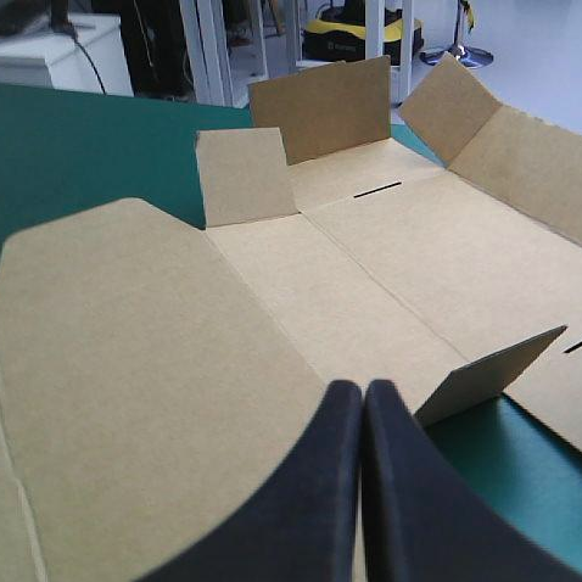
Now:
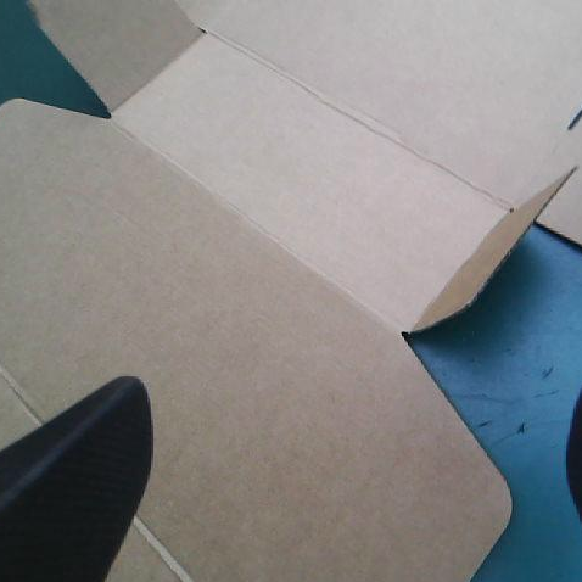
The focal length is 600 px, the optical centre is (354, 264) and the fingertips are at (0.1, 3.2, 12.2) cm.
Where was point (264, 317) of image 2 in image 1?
[256, 396]
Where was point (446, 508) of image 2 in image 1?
out of view
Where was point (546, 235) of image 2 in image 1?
[522, 417]
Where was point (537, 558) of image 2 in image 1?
out of view
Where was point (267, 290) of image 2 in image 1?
[269, 376]
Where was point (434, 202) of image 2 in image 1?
[436, 365]
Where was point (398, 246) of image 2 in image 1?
[395, 382]
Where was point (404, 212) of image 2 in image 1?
[409, 362]
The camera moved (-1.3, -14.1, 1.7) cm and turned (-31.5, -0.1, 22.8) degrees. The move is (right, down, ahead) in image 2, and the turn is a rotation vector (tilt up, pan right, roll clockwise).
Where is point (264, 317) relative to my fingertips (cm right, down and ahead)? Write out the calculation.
Same point in image 1: (256, 396)
Lens distortion: small
Corrected for the turn = (256, 396) rotated by (31.5, 0.1, -22.8) degrees = (248, 95)
Disparity in y = 95 - 317 = -222 px
Pixels from centre = 95 - 264 = -169 px
Depth = (focal length * move down - pixels from centre * move ahead) / disparity = (600 * (-14.1) - (-169) * 1.7) / (-222) = (-8460 - (-287.3)) / (-222) = -8172.7 / (-222) = 36.8 cm
Right of the camera = (x - centre x) * depth / focal length = (264 - 354) * 36.8 / 600 = -5.5 cm
Down from the camera = (y - centre y) * depth / focal length = (317 - 264) * 36.8 / 600 = 3.3 cm
Offset = (right, down, depth) - fingertips = (-5.5, 3.3, 36.8) - (0.1, 3.2, 12.2) = (-5.6, 0.1, 24.6) cm
Between the fingers? no
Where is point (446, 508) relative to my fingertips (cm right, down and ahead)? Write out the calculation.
Same point in image 1: out of view, so can't triangulate
Depth by eye ~ 29.8 cm
Right of the camera = (x - centre x) * depth / focal length = (446 - 354) * 29.8 / 600 = 4.6 cm
Down from the camera = (y - centre y) * depth / focal length = (508 - 264) * 29.8 / 600 = 12.1 cm
Offset = (right, down, depth) - fingertips = (4.6, 12.1, 29.8) - (0.1, 3.2, 12.2) = (4.5, 8.9, 17.6) cm
Between the fingers? no
